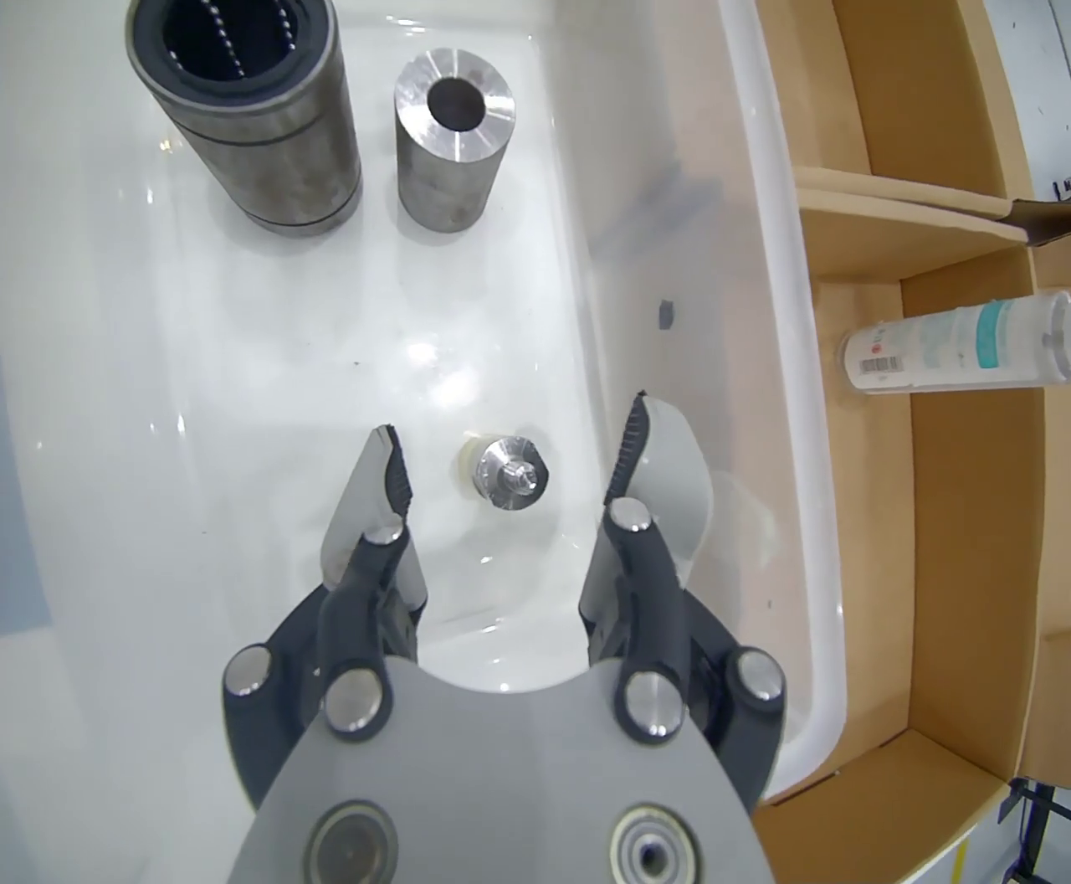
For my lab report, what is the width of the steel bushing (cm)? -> 3.6 cm or so.
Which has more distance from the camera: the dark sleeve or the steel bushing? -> I'd go with the steel bushing.
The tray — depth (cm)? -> The camera is 9.6 cm from the tray.
